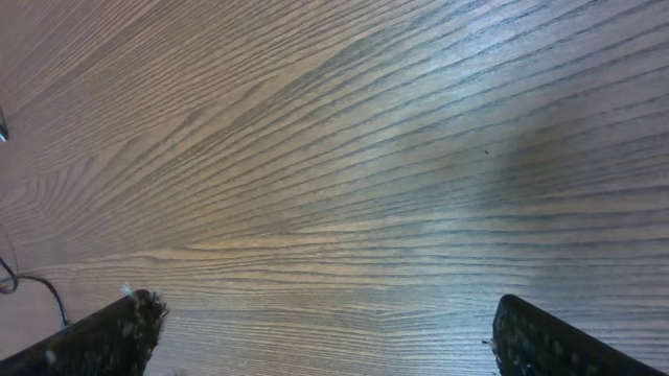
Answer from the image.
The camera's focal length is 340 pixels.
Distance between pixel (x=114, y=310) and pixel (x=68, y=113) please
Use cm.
about 41.3 cm

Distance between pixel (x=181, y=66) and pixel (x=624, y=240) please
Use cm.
about 33.5 cm

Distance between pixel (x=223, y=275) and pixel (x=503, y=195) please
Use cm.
about 25.9 cm

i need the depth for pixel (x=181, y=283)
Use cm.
about 36.5 cm

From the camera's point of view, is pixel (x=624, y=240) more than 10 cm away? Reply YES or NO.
YES

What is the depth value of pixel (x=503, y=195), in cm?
about 20.1 cm

